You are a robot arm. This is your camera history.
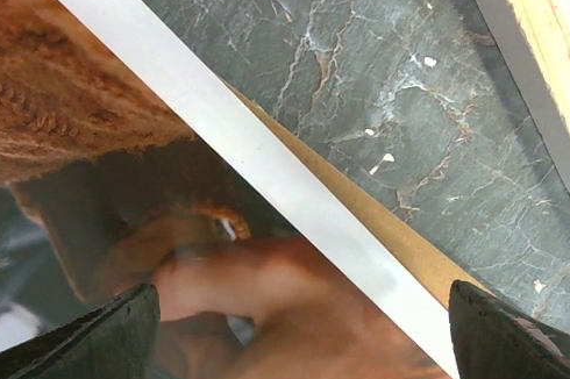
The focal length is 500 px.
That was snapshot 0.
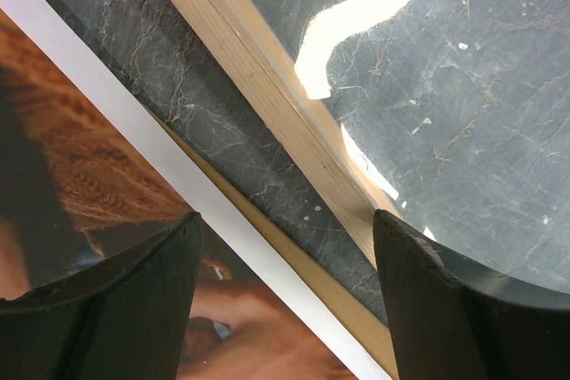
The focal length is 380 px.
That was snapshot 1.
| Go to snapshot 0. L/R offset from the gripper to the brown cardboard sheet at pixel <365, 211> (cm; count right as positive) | +2.1 |
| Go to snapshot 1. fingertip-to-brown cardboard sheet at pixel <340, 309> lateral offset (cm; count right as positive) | +2.7 |
